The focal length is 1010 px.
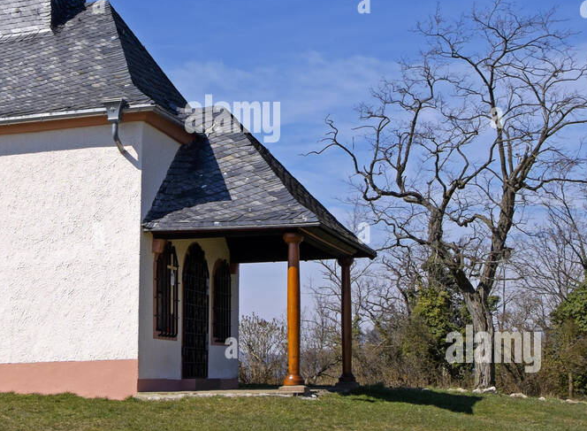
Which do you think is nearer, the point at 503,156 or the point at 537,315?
the point at 503,156

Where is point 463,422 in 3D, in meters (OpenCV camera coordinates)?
(2.41, 2.94, 14.80)

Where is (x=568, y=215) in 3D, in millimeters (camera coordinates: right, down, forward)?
(9631, -23, 36231)

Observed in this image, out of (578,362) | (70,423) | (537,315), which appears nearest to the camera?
(70,423)

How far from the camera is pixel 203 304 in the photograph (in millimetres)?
19599

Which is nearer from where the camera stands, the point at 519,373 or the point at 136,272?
the point at 136,272

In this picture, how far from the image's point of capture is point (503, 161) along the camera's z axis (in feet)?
95.8

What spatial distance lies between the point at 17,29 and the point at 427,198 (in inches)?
538

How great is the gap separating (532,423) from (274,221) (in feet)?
16.3

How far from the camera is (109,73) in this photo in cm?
1799

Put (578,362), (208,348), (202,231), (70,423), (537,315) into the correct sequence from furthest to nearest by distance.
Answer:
(537,315), (578,362), (208,348), (202,231), (70,423)

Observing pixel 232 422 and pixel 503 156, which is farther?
pixel 503 156

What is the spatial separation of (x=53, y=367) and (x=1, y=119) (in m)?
4.26

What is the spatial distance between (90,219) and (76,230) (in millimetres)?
299

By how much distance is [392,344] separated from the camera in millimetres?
30467

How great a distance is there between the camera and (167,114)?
55.5ft

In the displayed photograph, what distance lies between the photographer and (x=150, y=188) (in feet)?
55.8

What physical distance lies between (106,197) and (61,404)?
3.43 metres

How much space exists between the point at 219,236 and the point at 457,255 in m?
12.6

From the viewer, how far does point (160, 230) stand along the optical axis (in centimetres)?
1630

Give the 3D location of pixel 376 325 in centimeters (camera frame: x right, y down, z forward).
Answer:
(261, 347, 3264)

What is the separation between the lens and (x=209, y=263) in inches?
787

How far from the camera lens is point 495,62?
29553 mm
